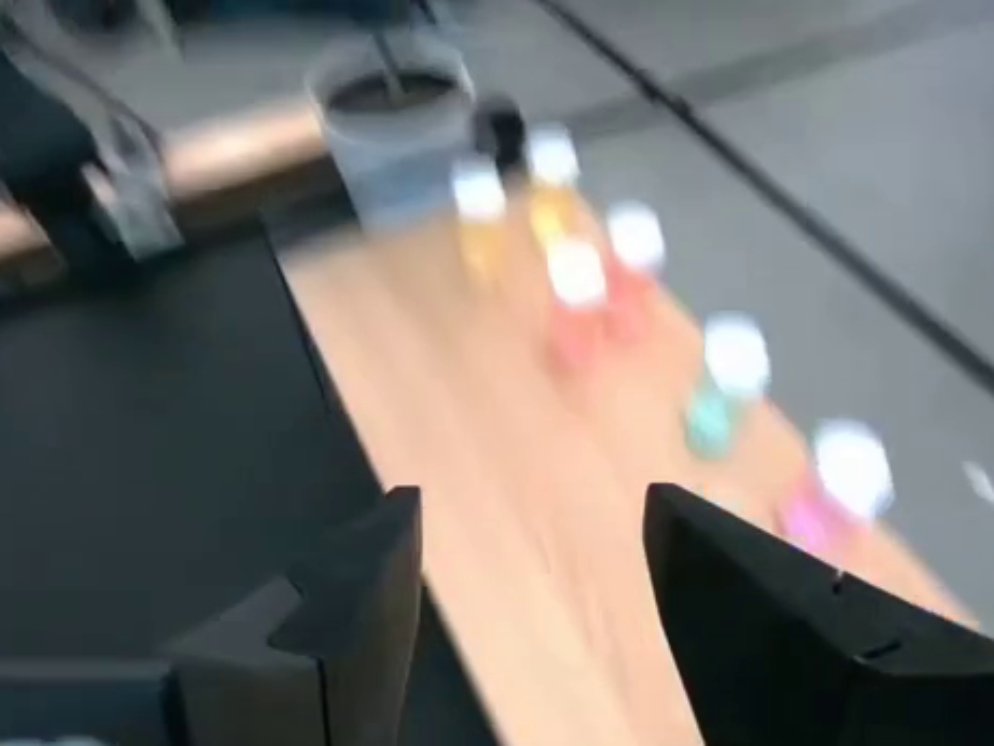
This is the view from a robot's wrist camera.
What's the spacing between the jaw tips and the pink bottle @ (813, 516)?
It's 26.5 centimeters.
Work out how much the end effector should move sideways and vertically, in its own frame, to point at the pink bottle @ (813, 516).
The gripper should go 15.1 centimeters to the right and 11.1 centimeters down.
